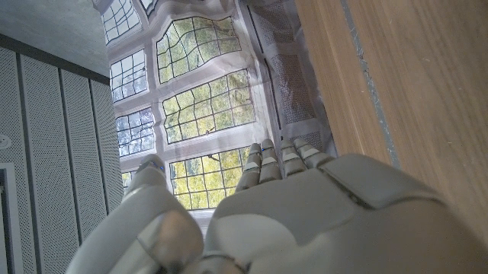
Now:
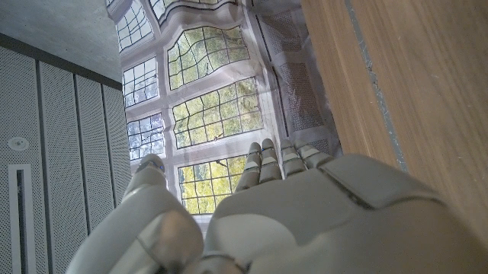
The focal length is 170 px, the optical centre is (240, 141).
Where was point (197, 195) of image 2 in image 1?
[189, 191]
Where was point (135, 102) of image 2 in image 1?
[123, 96]
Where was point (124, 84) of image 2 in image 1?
[112, 77]
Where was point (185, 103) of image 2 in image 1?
[176, 97]
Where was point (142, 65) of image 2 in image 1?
[131, 58]
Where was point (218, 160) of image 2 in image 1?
[210, 155]
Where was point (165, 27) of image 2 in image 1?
[153, 17]
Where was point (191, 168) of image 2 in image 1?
[183, 163]
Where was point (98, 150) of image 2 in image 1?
[87, 147]
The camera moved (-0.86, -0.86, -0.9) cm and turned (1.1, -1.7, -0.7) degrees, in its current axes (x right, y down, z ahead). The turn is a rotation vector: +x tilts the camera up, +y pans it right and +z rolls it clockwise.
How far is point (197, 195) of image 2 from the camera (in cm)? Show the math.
Same point in image 1: (189, 191)
Lens distortion: small
Corrected for the turn = (189, 191) rotated by (-1.1, 1.7, 0.7) degrees = (194, 194)
Shift in x = 194 - 197 = -3 px, too small to triangulate
Estimated depth: about 60.1 cm
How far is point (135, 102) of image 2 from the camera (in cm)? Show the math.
Same point in image 1: (123, 96)
Lens distortion: small
Corrected for the turn = (123, 96) rotated by (-1.1, 1.7, 0.7) degrees = (131, 99)
Shift in x = 131 - 135 = -4 px, too small to triangulate
Estimated depth: about 74.1 cm
